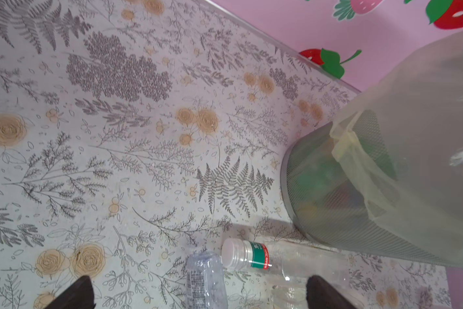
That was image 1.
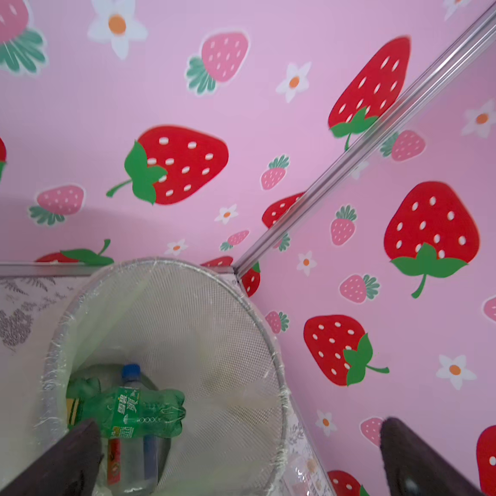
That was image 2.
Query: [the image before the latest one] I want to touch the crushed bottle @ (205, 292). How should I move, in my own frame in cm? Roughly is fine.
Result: 0 cm to the right, 17 cm down and 11 cm forward
